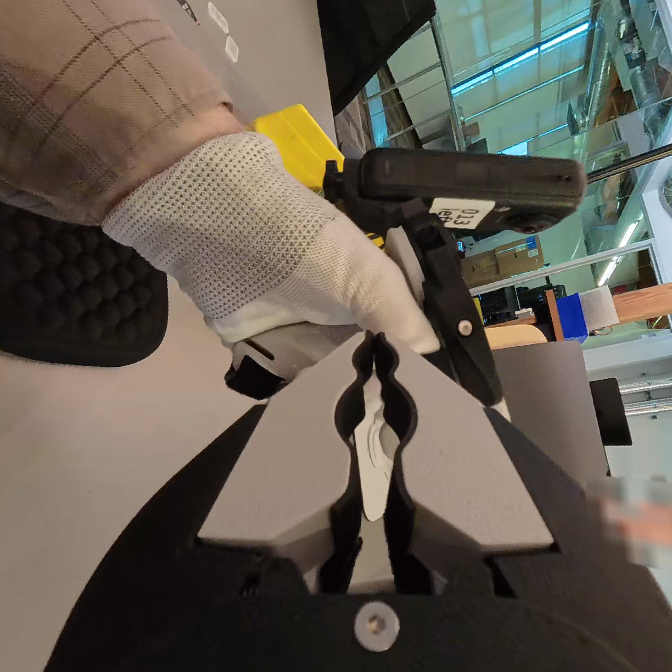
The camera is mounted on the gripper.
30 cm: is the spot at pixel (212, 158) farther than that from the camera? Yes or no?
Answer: no
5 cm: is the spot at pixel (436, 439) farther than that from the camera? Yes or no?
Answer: yes
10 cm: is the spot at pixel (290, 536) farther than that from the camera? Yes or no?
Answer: no
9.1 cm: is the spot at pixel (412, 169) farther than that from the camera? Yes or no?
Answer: yes
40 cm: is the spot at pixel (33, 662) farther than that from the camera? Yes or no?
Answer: no
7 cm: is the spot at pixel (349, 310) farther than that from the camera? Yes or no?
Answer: yes
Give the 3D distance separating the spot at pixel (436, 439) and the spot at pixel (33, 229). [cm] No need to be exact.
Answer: 28 cm
